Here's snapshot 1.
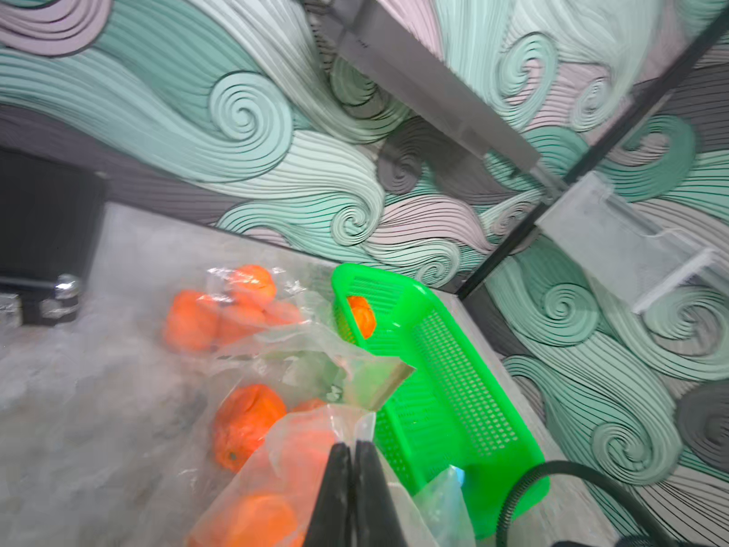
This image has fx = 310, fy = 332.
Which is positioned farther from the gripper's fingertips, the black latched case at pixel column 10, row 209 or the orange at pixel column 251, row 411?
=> black latched case
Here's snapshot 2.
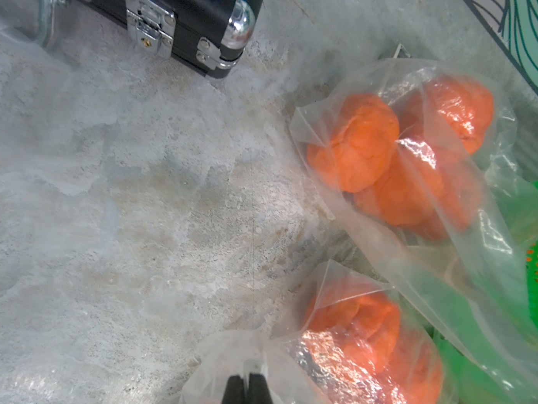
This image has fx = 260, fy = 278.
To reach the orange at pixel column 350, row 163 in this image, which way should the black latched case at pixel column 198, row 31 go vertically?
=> down
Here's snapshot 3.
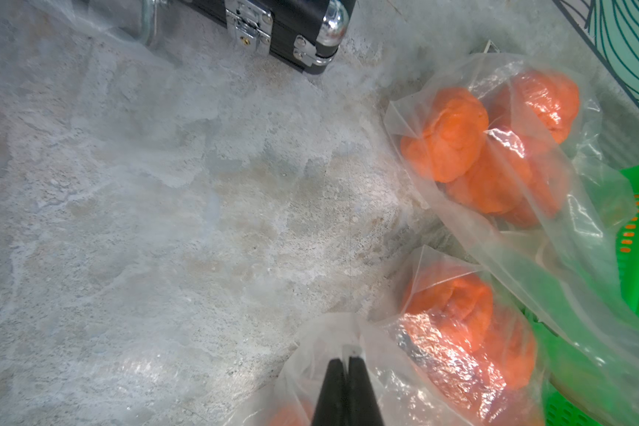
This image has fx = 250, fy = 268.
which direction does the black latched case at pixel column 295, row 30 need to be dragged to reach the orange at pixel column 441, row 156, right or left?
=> right
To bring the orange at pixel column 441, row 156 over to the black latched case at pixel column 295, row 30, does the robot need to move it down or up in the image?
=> up
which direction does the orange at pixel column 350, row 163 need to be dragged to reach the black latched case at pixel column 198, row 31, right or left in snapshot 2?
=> left
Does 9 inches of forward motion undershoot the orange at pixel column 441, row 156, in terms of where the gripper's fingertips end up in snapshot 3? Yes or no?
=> No.
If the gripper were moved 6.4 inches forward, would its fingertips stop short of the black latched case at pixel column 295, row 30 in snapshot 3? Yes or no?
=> No.
